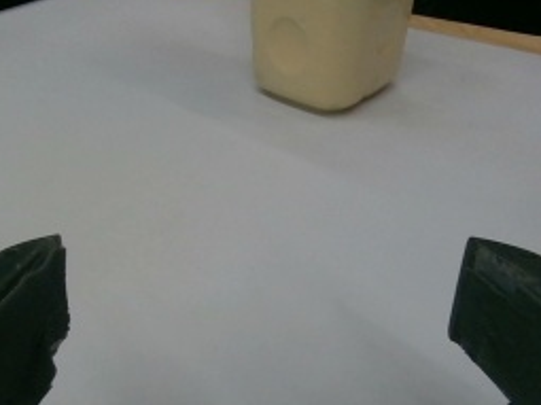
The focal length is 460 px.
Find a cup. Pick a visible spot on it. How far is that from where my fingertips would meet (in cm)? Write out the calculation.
Where the fingertips would meet: pixel (247, 261), depth ≈ 11.2 cm
Cup: pixel (329, 39), depth ≈ 26.1 cm
Ahead = object depth - fingertip depth = 26.1 - 11.2 = 14.9 cm
Right of the fingertips ≈ 5.8 cm
Down from the fingertips ≈ -11.8 cm
Distance = √(ahead² + right² + down²) = √(14.9² + 5.8² + (-11.8)²) = 19.9 cm
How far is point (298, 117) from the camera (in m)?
0.299
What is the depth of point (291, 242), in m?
0.213
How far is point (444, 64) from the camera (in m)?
0.344
